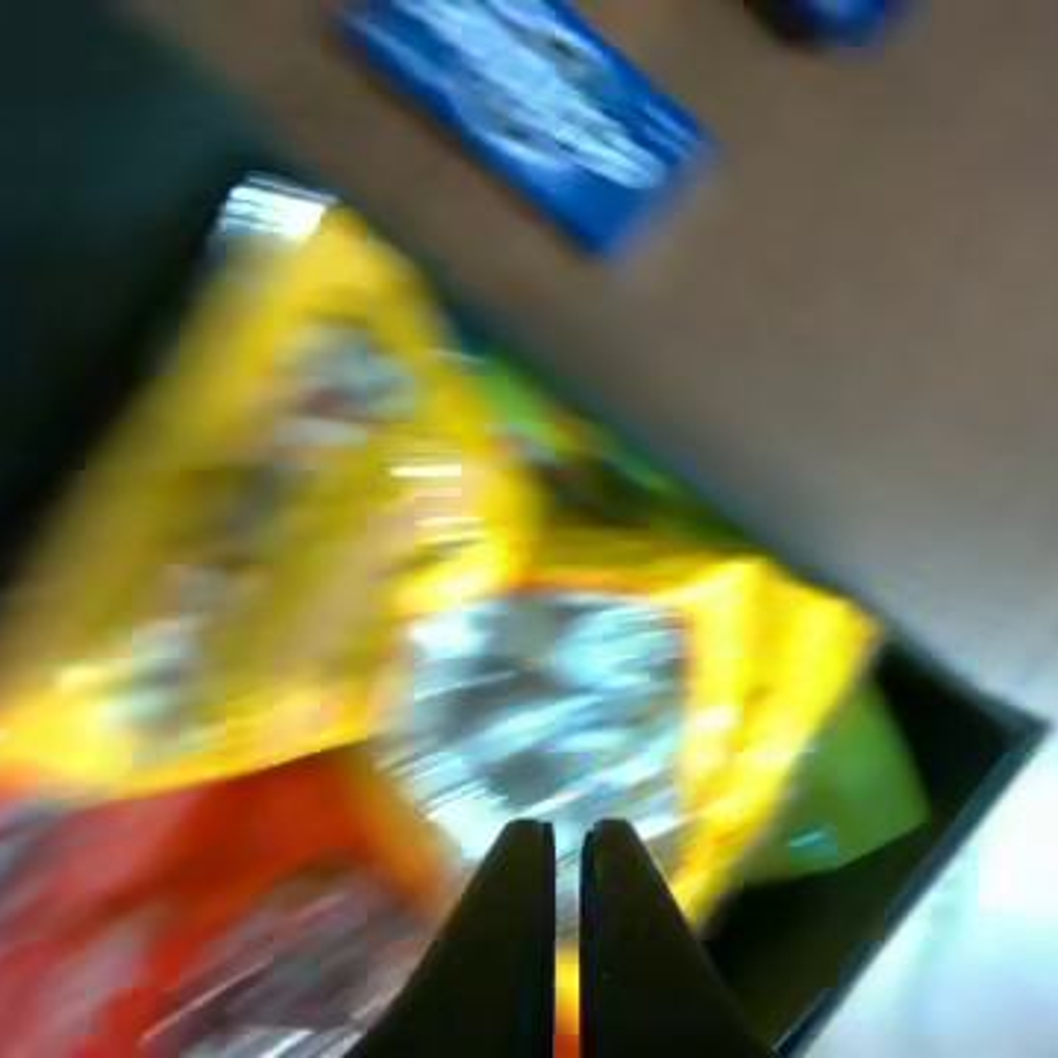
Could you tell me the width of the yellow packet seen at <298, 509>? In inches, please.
2.5
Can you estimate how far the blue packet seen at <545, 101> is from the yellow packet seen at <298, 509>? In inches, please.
4.4
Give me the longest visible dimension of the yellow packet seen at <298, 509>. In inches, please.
4.3
